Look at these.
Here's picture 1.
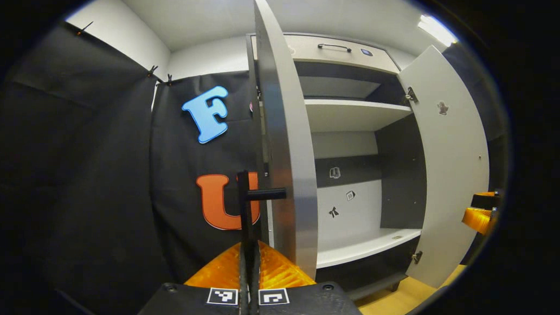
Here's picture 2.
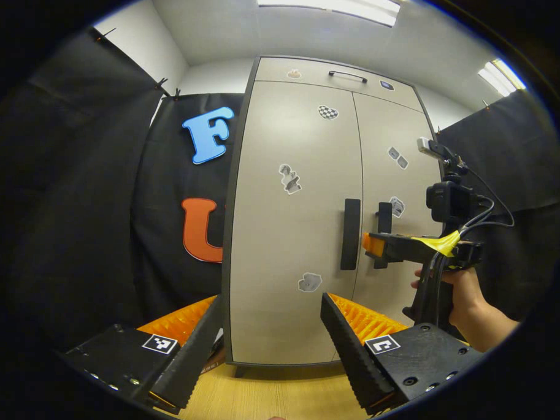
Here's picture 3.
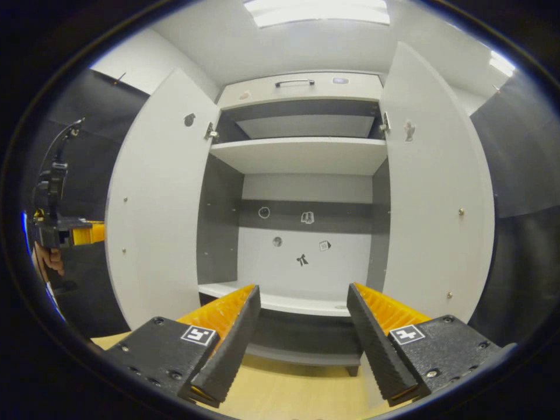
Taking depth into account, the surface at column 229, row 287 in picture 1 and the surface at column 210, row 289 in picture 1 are 1.4 cm apart.
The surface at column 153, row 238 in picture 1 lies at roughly 53.4 cm from the camera.
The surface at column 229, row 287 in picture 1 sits 6.8 cm from the camera.
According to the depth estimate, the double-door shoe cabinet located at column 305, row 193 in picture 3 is 69.7 cm from the camera.
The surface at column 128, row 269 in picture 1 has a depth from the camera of 31.7 cm.
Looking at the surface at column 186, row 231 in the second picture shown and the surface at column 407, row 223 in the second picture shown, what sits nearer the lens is the surface at column 407, row 223 in the second picture shown.
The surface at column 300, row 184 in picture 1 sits 11.9 cm from the camera.
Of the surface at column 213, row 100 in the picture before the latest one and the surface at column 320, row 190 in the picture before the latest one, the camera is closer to the surface at column 320, row 190 in the picture before the latest one.
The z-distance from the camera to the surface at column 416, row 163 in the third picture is 22.0 cm.
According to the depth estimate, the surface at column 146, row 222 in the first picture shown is 52.0 cm from the camera.
